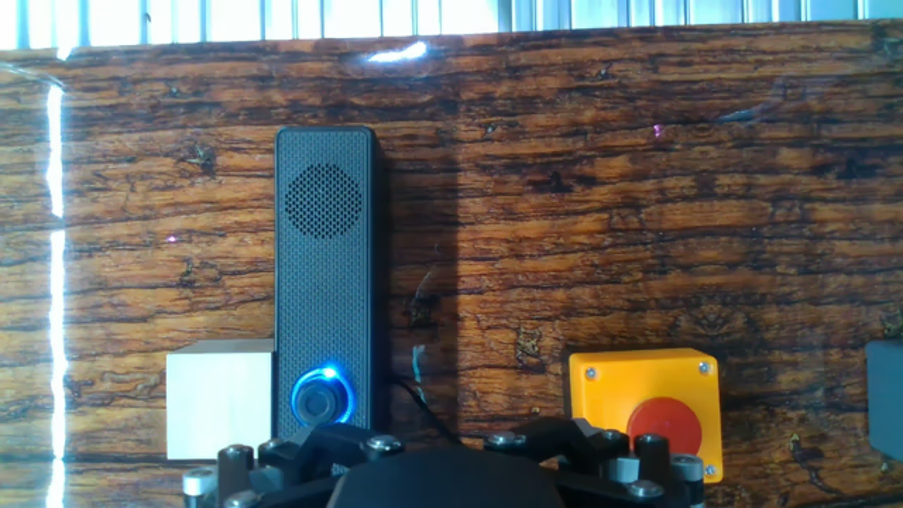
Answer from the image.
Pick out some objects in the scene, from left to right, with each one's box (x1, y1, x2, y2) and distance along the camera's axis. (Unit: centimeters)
1. white block: [166, 339, 274, 460]; 36.6 cm
2. black speaker: [272, 127, 388, 439]; 36.9 cm
3. yellow emergency stop button: [569, 349, 724, 483]; 36.5 cm

